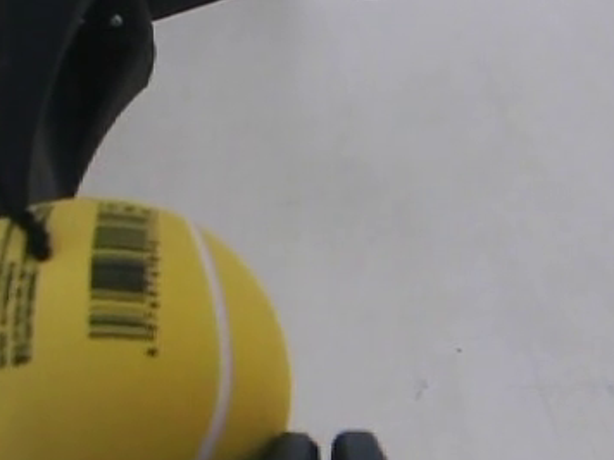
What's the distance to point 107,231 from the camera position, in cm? 10.8 centimeters
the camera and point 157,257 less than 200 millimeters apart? Yes
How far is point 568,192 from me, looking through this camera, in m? 0.390 meters
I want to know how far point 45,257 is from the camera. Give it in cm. 10.3 centimeters
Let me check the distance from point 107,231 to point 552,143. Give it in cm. 35.6 centimeters
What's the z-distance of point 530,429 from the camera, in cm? 27.9 centimeters
